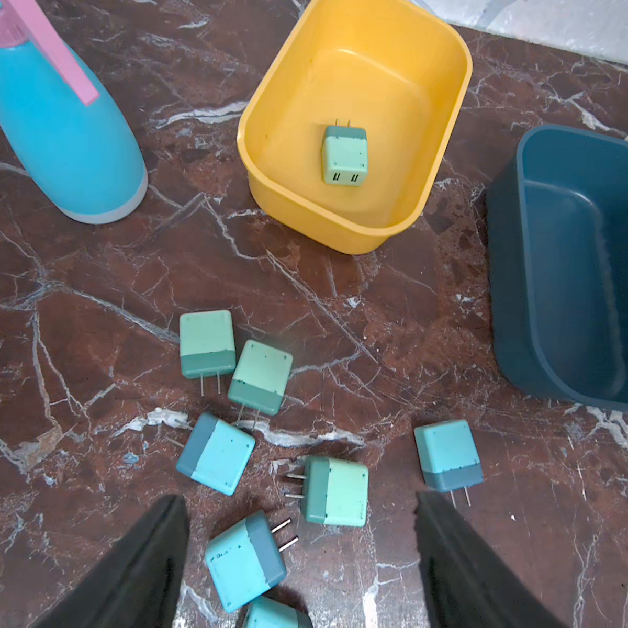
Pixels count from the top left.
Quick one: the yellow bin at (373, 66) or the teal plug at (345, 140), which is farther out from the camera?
Looks like the yellow bin.

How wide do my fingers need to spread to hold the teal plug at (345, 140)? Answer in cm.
Somewhere near 4.3 cm.

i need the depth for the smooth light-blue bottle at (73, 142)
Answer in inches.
Somewhere near 9.3 in.

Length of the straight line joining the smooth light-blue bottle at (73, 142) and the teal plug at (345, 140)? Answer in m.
~0.224 m

